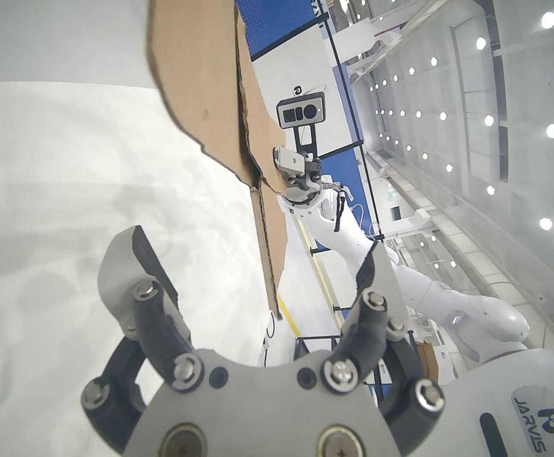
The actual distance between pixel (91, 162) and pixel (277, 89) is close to 2.943 meters.
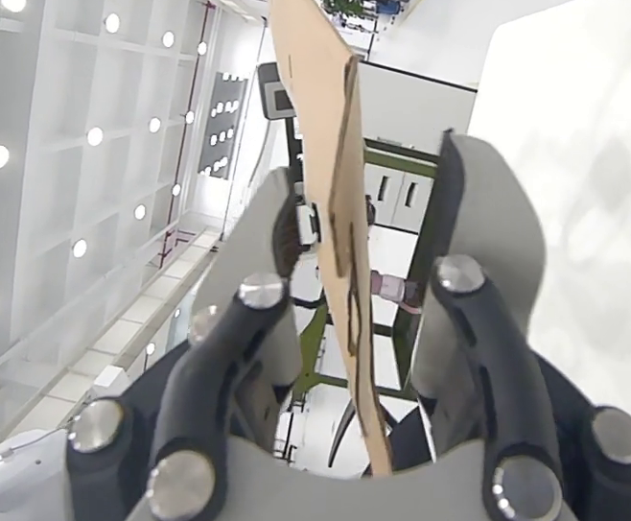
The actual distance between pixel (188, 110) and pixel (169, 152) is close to 0.714 meters.
